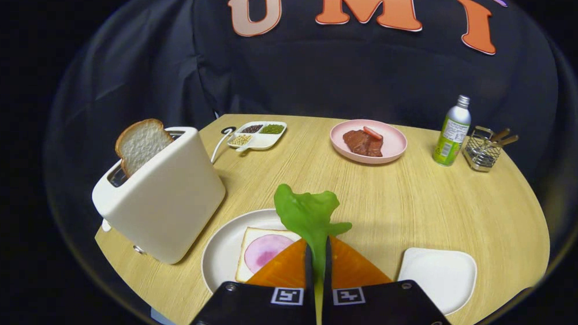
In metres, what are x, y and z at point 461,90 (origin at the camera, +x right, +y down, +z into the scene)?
(0.597, -0.303, 0.414)

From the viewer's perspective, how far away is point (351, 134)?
1.617ft

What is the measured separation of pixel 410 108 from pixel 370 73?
21.3cm

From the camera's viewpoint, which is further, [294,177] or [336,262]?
[294,177]

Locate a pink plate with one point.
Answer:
(392, 145)

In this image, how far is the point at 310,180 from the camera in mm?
396

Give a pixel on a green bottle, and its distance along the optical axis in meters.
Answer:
[451,132], 0.307 meters

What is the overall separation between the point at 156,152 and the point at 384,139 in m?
0.542

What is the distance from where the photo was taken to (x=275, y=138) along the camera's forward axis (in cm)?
53.0

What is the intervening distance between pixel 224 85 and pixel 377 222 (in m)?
1.019

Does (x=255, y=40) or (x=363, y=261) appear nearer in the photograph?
(x=363, y=261)

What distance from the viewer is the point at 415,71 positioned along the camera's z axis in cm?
47.3

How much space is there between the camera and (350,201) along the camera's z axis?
33.3 centimetres

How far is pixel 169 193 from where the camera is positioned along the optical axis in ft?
0.747

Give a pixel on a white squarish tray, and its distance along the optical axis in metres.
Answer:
(440, 277), 0.152 metres

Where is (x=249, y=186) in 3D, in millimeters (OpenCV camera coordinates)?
(-86, 59, 401)

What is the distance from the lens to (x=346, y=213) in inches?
12.18

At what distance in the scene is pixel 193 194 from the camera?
275 mm

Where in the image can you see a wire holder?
[484,151]

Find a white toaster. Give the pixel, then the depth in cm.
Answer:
(161,200), 21.4 cm

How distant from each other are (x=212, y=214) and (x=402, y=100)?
0.713 meters

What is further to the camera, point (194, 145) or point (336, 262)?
point (194, 145)

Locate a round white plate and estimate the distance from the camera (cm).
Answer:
[222,252], 24.9 cm
